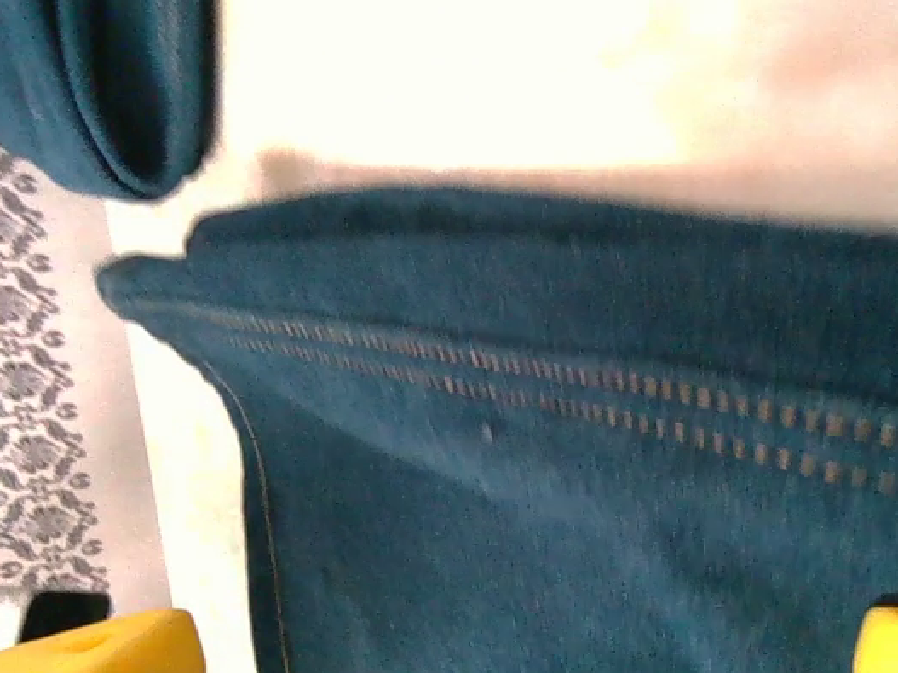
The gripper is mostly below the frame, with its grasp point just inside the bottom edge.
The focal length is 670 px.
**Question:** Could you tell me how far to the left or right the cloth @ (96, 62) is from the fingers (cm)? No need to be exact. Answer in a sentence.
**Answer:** Lining my fingers up with the cloth @ (96, 62) takes a sideways move of 17 centimeters left.

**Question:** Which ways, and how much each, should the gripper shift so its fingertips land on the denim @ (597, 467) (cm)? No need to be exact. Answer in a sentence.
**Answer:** The fingertips will meet the denim @ (597, 467) after a gripper-frame move of 1 centimeter right, 0 centimeters up and 4 centimeters forward.

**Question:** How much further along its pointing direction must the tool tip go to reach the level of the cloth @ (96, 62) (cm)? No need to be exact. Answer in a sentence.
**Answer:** Only counting the approach direction, the cloth @ (96, 62) is forward of the fingertip plane by 22 centimeters.

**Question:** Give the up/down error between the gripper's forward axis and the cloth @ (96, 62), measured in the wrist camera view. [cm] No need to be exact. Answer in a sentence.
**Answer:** According to the wrist camera, the cloth @ (96, 62) sits relative to the claw's center line at 7 centimeters up.

